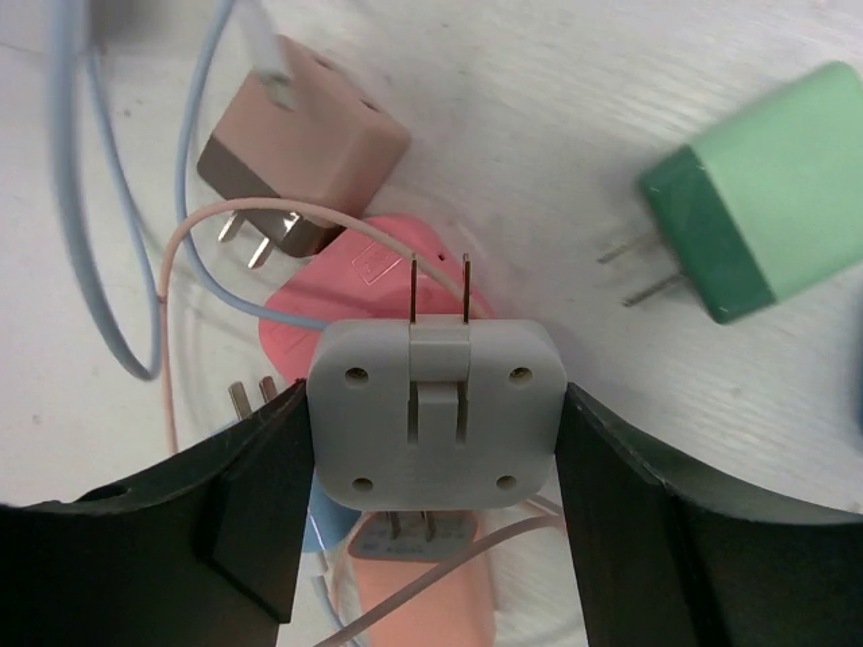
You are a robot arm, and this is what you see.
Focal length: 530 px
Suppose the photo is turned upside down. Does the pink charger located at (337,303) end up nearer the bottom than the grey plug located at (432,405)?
yes

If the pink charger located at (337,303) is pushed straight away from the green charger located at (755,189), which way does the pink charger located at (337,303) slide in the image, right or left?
left

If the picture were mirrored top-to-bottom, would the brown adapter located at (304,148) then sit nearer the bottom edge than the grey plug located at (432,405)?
yes

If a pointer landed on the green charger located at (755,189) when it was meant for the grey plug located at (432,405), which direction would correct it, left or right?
left

